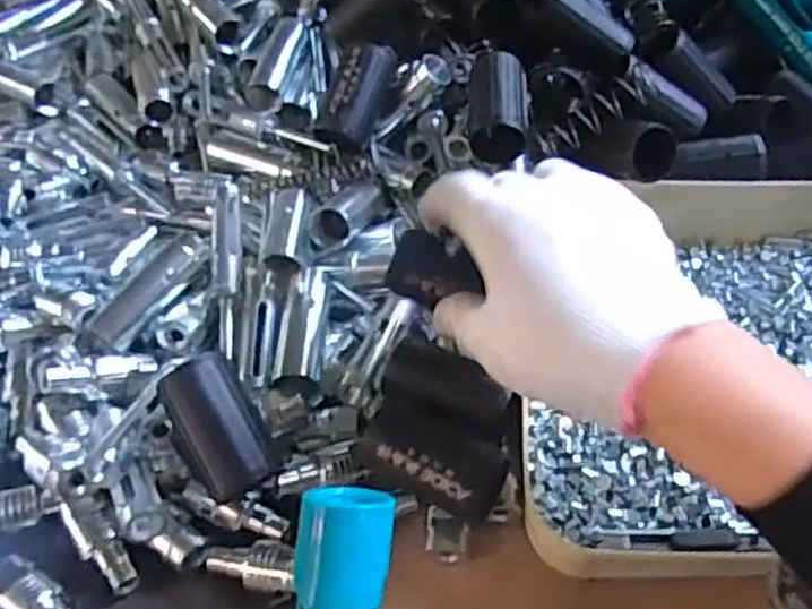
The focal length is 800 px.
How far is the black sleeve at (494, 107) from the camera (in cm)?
46.9
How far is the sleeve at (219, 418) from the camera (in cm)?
35.4
